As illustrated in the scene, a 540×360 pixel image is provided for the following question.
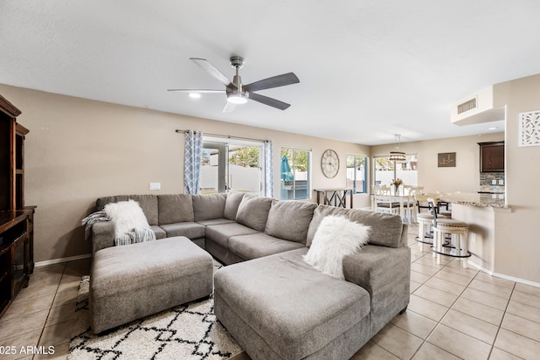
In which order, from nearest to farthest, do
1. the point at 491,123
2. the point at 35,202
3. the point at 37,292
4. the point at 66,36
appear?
the point at 66,36 → the point at 37,292 → the point at 35,202 → the point at 491,123

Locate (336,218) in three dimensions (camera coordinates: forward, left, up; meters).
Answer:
(2.10, -0.62, -0.36)

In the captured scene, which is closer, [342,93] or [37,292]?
[37,292]

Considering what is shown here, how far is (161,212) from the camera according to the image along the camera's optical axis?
3689 mm

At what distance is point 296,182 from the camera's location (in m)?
6.54

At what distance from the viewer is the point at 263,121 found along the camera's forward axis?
193 inches

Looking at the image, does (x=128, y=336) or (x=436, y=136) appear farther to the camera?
(x=436, y=136)

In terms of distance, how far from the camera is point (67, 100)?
334 centimetres

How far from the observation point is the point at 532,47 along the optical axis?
208cm

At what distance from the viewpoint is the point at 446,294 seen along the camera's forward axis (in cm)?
238

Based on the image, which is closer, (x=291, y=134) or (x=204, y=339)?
(x=204, y=339)

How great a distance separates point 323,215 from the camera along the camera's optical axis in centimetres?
242

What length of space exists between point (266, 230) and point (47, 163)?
3.20 m

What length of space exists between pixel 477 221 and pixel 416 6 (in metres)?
3.07

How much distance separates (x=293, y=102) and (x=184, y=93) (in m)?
1.67

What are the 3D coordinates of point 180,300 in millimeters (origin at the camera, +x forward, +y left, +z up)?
(2067, 817, -1097)

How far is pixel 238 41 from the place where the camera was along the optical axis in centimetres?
201

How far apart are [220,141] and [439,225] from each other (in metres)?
4.23

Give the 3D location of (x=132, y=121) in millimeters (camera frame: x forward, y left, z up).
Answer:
(3858, 2337, 988)

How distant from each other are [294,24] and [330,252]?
1.86m

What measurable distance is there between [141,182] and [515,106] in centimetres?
548

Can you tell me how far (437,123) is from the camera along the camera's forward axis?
4.96 metres

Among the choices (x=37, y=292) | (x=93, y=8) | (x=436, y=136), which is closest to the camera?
(x=93, y=8)
